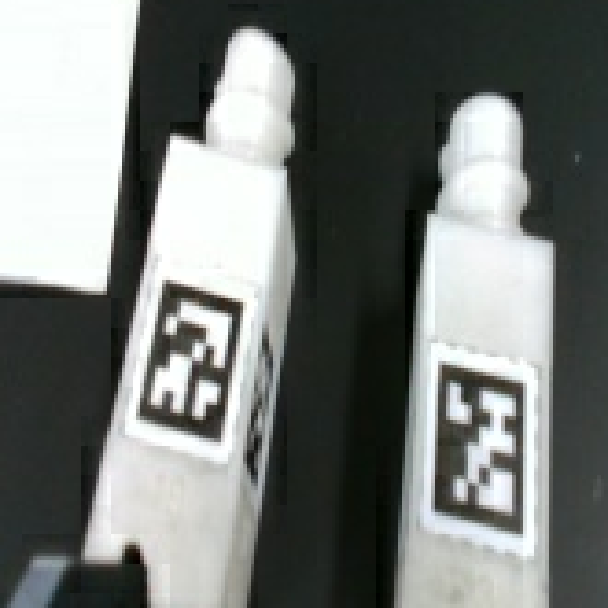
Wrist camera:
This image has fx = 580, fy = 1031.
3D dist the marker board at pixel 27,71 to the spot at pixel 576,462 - 180 millimetres.
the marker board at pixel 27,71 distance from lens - 194 millimetres.
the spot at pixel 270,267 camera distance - 141 millimetres.
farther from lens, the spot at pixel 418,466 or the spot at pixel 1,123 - The spot at pixel 1,123.
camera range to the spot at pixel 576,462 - 155 millimetres.
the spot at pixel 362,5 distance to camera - 194 millimetres.
